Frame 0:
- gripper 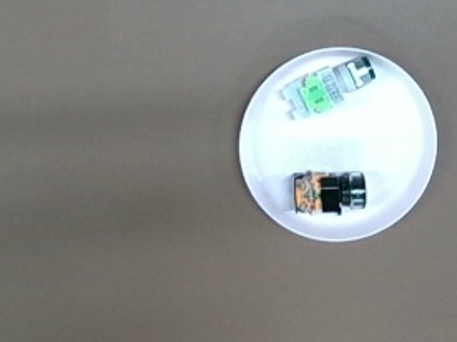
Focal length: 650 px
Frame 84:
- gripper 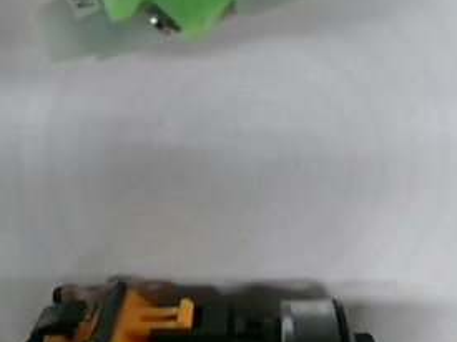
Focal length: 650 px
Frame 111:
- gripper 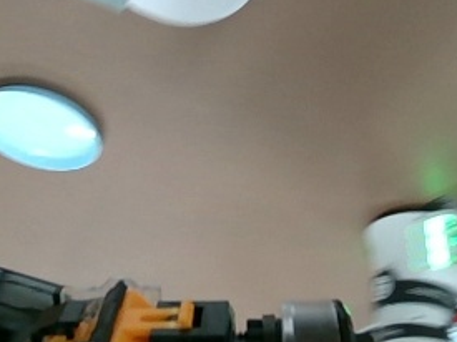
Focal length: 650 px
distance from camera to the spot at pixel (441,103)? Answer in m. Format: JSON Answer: {"answer_m": 0.802}
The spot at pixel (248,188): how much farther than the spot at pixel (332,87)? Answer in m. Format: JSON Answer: {"answer_m": 0.229}
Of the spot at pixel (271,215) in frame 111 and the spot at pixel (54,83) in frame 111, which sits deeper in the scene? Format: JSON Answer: {"answer": "spot at pixel (271,215) in frame 111"}
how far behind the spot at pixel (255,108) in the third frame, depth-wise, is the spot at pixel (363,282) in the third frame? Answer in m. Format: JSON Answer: {"answer_m": 0.399}
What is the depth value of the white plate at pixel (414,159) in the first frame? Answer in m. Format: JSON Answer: {"answer_m": 0.612}
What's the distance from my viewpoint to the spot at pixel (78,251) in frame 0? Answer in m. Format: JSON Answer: {"answer_m": 0.649}
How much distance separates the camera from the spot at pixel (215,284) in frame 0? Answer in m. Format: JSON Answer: {"answer_m": 0.652}
